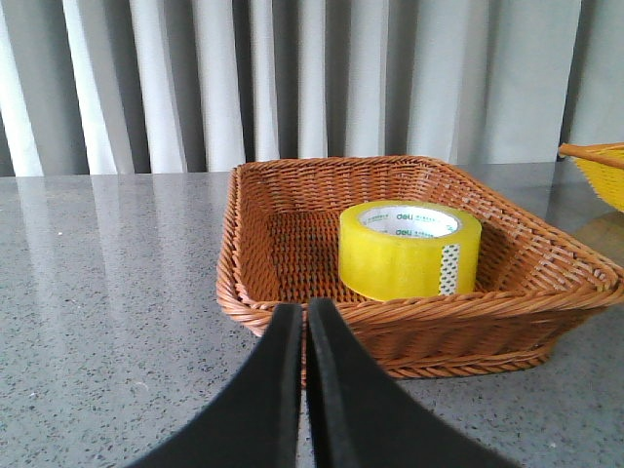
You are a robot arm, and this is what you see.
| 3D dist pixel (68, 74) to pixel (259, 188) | 414 mm |
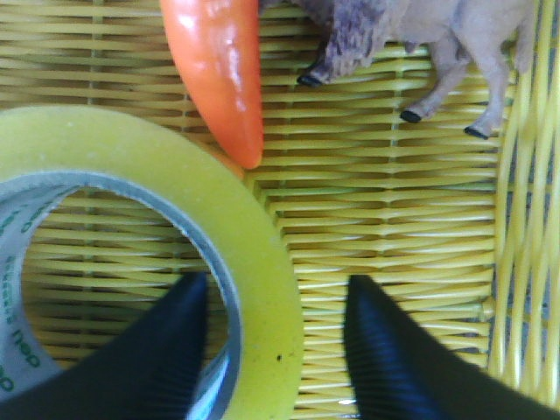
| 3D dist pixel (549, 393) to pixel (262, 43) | 139 mm |
